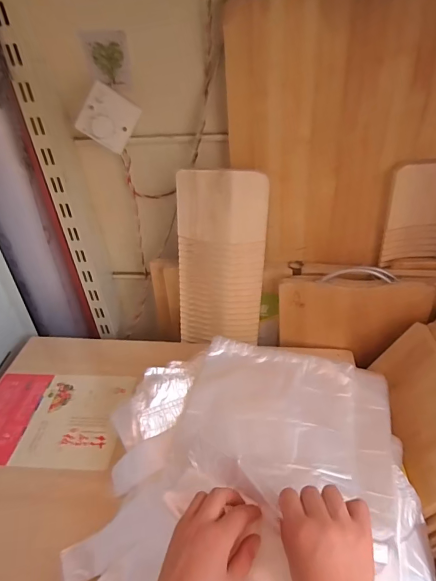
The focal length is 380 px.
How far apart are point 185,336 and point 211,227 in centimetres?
24.0

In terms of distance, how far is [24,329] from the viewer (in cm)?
84.0

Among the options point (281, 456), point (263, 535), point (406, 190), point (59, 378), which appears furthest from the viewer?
point (59, 378)

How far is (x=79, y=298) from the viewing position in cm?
83.2

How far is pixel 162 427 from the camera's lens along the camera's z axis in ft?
1.798

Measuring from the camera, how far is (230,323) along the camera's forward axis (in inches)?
29.82

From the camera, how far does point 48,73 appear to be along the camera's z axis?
1.993ft

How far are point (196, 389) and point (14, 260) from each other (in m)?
0.485

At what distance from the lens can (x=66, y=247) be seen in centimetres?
75.5

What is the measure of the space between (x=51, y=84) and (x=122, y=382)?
0.525 metres

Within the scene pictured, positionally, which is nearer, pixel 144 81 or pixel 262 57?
pixel 262 57

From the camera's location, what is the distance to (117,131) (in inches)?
25.25

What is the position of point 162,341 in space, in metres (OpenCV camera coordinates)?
(-0.129, 0.120, 0.891)

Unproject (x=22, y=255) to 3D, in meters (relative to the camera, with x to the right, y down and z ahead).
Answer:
(-0.402, -0.071, 0.784)

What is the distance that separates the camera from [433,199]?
0.643m

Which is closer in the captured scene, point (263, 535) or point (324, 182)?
point (263, 535)

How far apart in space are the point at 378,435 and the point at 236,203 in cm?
40.9

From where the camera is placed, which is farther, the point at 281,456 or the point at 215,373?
the point at 215,373

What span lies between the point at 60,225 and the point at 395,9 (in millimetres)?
636

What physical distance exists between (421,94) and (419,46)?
64 millimetres

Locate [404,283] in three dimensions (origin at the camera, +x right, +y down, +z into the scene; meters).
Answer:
(0.312, -0.011, 0.638)

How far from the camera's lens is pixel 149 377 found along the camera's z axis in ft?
1.978

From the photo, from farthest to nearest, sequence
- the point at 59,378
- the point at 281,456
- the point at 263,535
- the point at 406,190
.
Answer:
the point at 59,378 > the point at 406,190 > the point at 281,456 > the point at 263,535
